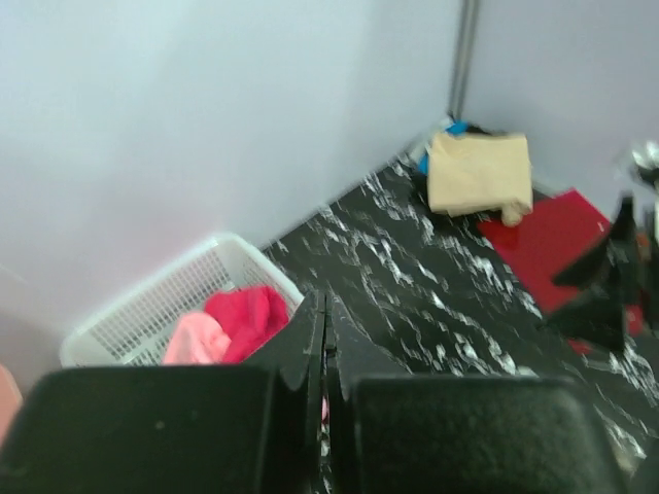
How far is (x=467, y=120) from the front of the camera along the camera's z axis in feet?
3.41

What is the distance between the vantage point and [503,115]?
95.2 centimetres

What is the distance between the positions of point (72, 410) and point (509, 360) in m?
0.72

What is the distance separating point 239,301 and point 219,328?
0.06 meters

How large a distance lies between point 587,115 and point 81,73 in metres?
0.88

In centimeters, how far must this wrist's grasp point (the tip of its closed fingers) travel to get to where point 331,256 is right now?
67.2

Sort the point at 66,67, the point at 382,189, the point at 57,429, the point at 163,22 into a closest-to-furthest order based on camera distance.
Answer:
the point at 57,429, the point at 66,67, the point at 163,22, the point at 382,189

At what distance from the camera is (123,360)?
707mm

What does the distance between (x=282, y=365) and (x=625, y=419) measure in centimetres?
70.9

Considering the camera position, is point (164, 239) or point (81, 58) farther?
point (164, 239)

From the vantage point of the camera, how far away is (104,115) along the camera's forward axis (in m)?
0.50

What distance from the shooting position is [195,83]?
55.9 cm

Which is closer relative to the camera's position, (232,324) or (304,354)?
(304,354)

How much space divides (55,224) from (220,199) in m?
0.25

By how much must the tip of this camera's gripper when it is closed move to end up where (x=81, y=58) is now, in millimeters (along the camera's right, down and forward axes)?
(-282, -239, 303)

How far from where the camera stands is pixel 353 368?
3.08 inches

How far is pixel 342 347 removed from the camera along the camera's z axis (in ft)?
0.30

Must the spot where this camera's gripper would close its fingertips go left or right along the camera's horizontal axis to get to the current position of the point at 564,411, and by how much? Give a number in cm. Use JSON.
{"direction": "right", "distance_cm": 2.0}

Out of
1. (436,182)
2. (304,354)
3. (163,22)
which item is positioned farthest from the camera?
(436,182)

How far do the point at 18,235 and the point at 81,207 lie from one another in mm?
81

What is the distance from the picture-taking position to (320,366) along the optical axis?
0.08 meters

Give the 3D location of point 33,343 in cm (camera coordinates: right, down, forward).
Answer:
(-46.3, 14.4, 61.7)

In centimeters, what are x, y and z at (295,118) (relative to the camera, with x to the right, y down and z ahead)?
(-6.5, -23.7, 71.9)

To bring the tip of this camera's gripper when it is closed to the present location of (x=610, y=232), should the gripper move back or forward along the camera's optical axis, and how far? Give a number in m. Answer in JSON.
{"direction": "forward", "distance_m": 0.235}

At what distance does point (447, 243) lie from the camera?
81.8 cm

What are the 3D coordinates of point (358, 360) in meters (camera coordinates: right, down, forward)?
(0.006, 0.023, 0.083)

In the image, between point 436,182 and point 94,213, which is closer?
point 94,213
